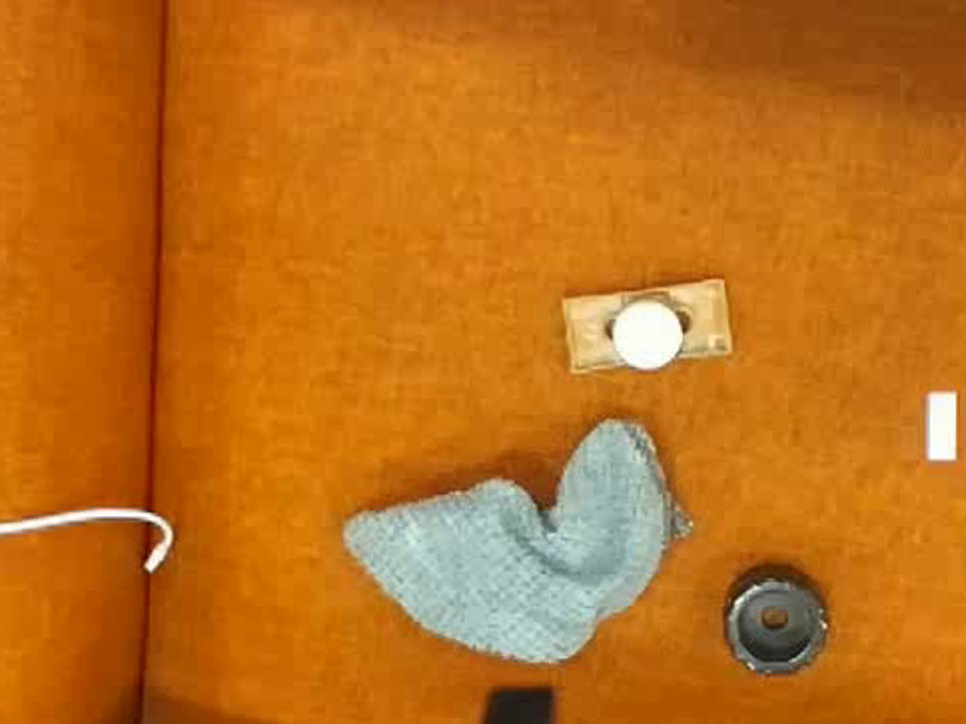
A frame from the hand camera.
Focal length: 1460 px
Prompt: How long is the grey cloth at [533, 561] in actual size?
A. 11.9 cm
B. 23.6 cm
C. 16.8 cm
D. 33.3 cm
Response: C

Prompt: Please work out how wide the grey cloth at [533, 561] is.
A. 18.1 cm
B. 10.8 cm
Response: B

Prompt: distance from camera to the grey cloth at [533, 561]?
A. 214.9 cm
B. 79.6 cm
C. 130.8 cm
Response: B

Prompt: How far is the small white block at [943, 425] from where the picture was taken?
A. 116.4 cm
B. 163.6 cm
C. 58.9 cm
D. 82.8 cm
Response: D

Prompt: Let me check the distance from the white knob at [647, 332] to the small white block at [943, 425].
A. 9.6 cm
B. 17.5 cm
Response: B

